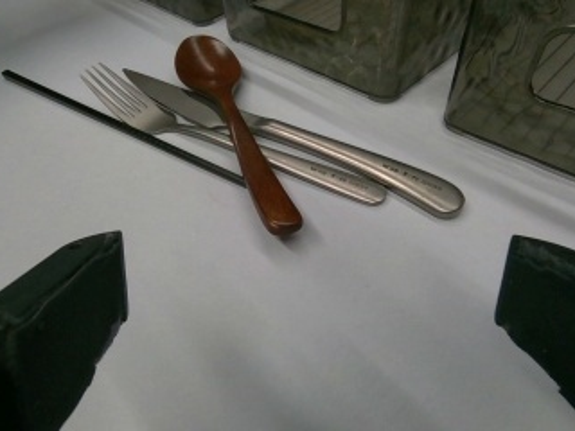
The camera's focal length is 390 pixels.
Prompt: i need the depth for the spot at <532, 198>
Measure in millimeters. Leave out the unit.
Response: 168

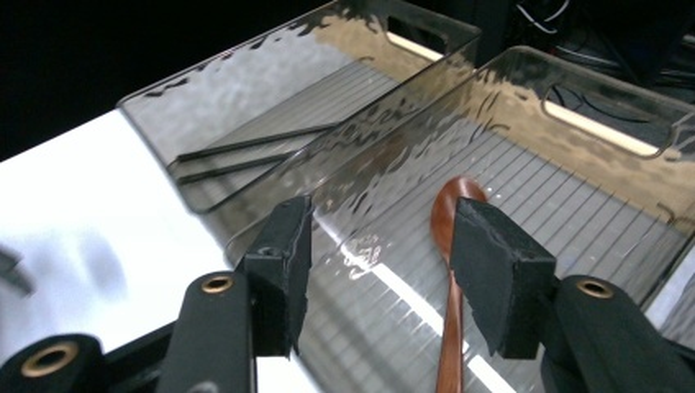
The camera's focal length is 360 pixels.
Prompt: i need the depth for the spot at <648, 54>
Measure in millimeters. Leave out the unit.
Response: 1126

